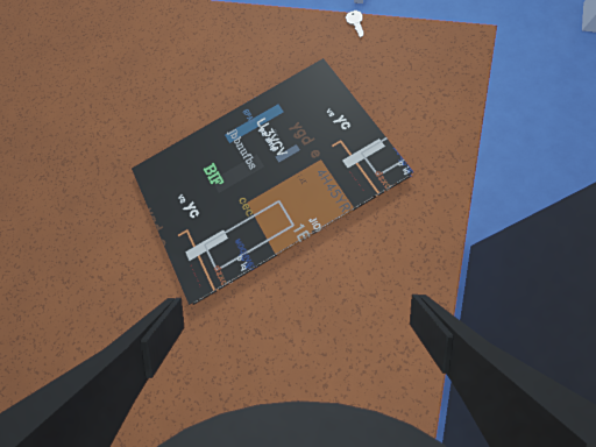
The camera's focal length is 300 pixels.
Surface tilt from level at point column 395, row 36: 0 degrees
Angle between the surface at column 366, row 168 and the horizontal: 0 degrees
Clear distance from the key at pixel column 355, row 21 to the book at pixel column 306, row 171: 5 cm
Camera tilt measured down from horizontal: 72 degrees
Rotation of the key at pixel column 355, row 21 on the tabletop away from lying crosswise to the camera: 78 degrees
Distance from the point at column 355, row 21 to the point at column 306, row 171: 20 cm
